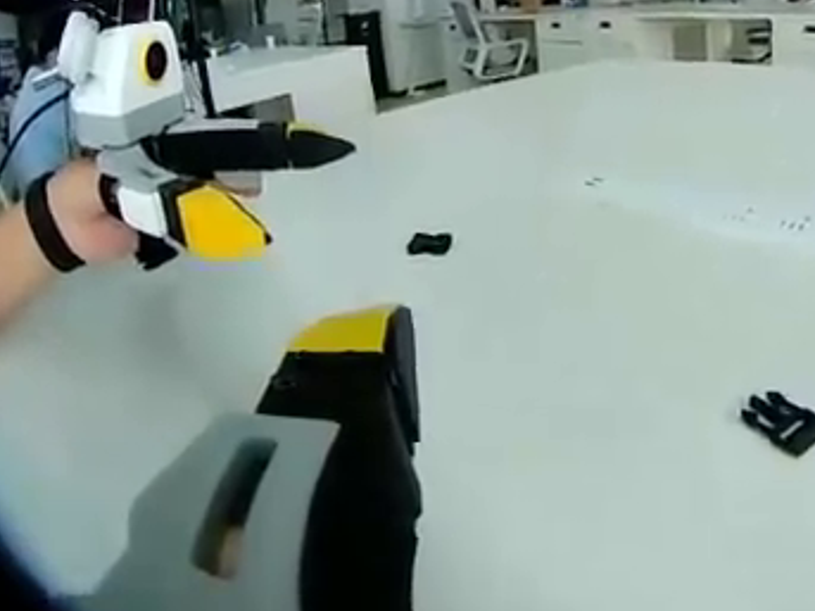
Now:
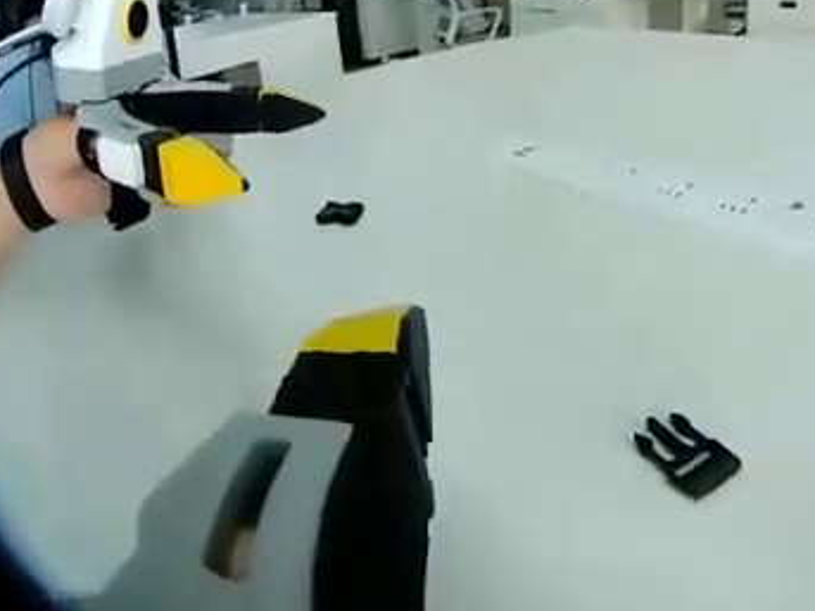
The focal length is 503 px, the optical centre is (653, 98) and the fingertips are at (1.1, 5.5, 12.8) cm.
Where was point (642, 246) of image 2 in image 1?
[714, 262]
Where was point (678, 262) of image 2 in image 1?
[748, 275]
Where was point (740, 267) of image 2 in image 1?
[802, 276]
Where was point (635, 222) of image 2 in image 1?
[704, 242]
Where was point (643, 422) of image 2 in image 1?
[746, 400]
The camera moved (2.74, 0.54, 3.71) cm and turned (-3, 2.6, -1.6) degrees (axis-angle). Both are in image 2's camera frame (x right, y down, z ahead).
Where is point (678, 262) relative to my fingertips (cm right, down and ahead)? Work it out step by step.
Same point in image 1: (748, 275)
Lens distortion: too large to triangulate
Depth ≈ 25.4 cm
Right of the camera ≈ 1.3 cm
Down from the camera ≈ 8.6 cm
Offset = (right, down, depth) - fingertips = (1.3, 8.6, 25.4) - (1.1, 5.5, 12.8) = (0.2, 3.1, 12.6) cm
Would the fingertips close on that exact spot? no
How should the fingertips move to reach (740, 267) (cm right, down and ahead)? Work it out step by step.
Same point in image 1: (802, 276)
Lens distortion: too large to triangulate
Depth ≈ 24.7 cm
Right of the camera ≈ 4.5 cm
Down from the camera ≈ 8.8 cm
Offset = (right, down, depth) - fingertips = (4.5, 8.8, 24.7) - (1.1, 5.5, 12.8) = (3.4, 3.3, 11.9) cm
Would the fingertips close on that exact spot? no
